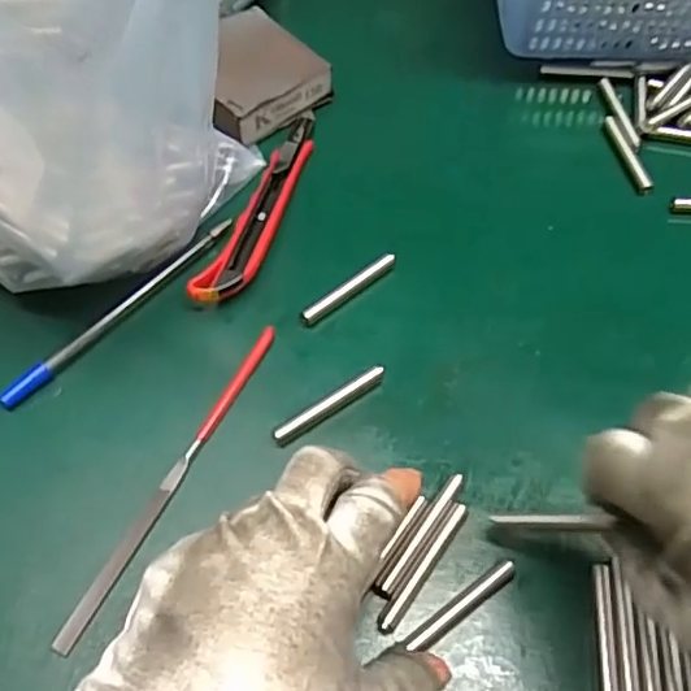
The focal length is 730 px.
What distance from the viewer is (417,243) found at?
0.393 m

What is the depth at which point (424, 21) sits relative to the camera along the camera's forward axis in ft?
1.706

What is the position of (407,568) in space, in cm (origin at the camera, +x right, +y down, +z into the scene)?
(2.4, 8.8, 28.7)

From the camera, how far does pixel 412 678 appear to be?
0.809 feet

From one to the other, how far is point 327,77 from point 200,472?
0.824ft

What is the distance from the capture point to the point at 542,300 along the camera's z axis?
36.9 centimetres

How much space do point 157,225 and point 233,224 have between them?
59 millimetres

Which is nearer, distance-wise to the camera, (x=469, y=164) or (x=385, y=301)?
(x=385, y=301)

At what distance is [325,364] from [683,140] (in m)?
0.261

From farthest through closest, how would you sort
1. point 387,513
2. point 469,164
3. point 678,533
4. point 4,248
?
point 469,164, point 4,248, point 387,513, point 678,533

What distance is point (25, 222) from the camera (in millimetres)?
304

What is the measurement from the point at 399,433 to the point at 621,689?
0.129 metres

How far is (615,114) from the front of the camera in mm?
441

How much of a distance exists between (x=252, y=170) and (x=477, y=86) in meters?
0.168

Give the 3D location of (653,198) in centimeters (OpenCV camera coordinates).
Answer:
(17.2, -8.2, 40.7)

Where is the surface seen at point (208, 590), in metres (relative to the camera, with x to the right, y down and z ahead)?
(-0.043, 0.077, 0.230)

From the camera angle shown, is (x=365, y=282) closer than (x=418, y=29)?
Yes

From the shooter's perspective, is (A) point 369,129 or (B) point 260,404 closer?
(B) point 260,404

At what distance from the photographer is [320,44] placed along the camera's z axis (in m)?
0.505

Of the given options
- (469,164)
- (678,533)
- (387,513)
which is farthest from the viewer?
(469,164)

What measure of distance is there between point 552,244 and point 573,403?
9.9 cm

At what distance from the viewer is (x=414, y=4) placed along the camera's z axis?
0.535 m

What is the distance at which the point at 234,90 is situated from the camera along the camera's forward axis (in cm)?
41.0
